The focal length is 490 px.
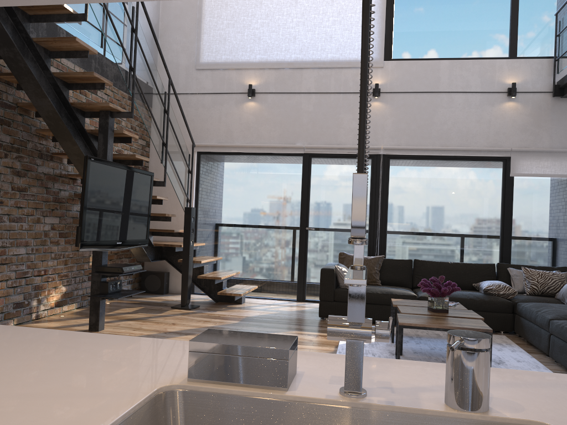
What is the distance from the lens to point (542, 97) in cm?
623

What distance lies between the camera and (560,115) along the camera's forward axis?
6190mm

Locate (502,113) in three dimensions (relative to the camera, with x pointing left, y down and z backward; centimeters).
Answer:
(-281, -137, -631)

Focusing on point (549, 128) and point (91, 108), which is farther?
point (549, 128)

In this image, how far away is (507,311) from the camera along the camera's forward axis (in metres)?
5.10

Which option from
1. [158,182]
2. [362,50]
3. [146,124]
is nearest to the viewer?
[362,50]

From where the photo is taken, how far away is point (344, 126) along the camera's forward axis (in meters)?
6.65

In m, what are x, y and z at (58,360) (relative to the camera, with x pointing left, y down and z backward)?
(0.49, 0.31, -1.07)

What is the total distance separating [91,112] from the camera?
14.9ft

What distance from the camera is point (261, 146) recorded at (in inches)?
268

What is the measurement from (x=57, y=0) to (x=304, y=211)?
446 cm

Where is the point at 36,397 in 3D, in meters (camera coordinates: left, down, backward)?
(0.43, 0.31, -0.85)

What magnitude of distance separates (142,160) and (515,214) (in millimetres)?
4660

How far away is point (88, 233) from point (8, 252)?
1.01 metres

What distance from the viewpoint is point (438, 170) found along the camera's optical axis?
651cm

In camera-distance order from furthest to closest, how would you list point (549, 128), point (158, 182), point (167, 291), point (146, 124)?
point (167, 291) > point (549, 128) > point (158, 182) > point (146, 124)

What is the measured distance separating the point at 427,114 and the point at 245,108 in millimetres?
2468

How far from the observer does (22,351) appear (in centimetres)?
112

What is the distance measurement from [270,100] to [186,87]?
1256mm

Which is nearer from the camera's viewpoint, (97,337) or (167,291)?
(97,337)

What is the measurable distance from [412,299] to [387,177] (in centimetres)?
195

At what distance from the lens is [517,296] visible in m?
5.31

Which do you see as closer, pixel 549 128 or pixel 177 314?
pixel 177 314
